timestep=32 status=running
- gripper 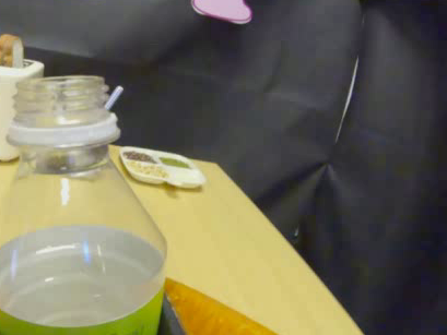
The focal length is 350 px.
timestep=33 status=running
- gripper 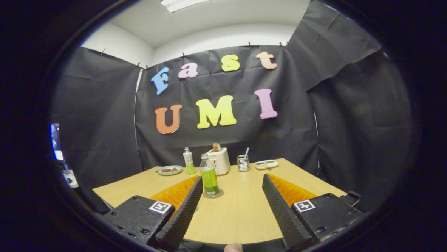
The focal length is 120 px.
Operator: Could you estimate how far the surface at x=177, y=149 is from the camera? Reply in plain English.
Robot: The camera sees the surface at x=177, y=149 at a depth of 105.4 centimeters.
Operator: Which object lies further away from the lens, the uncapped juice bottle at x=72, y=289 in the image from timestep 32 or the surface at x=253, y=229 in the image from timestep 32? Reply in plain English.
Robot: Of the uncapped juice bottle at x=72, y=289 in the image from timestep 32 and the surface at x=253, y=229 in the image from timestep 32, the one with the larger depth is the surface at x=253, y=229 in the image from timestep 32.
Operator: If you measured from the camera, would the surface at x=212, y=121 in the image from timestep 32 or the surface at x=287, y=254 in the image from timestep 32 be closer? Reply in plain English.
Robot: The surface at x=212, y=121 in the image from timestep 32 and the surface at x=287, y=254 in the image from timestep 32 differ in depth, and the closer of them is the surface at x=287, y=254 in the image from timestep 32.
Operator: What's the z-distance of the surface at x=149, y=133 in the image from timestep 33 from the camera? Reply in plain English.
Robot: The distance from the camera to the surface at x=149, y=133 in the image from timestep 33 is 111.1 centimeters.
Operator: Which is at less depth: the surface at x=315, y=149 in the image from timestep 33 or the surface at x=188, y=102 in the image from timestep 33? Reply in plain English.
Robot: In the comparison between the surface at x=315, y=149 in the image from timestep 33 and the surface at x=188, y=102 in the image from timestep 33, the closer to the camera is the surface at x=315, y=149 in the image from timestep 33.
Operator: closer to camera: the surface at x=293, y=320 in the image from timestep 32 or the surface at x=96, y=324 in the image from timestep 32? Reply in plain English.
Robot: Between the surface at x=293, y=320 in the image from timestep 32 and the surface at x=96, y=324 in the image from timestep 32, the lens is nearest to the surface at x=96, y=324 in the image from timestep 32.
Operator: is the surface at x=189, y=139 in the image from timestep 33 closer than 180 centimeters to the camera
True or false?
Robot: true
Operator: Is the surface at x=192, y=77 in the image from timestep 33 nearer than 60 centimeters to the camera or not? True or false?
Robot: false
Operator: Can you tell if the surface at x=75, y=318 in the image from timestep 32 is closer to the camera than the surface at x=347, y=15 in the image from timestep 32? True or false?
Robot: true
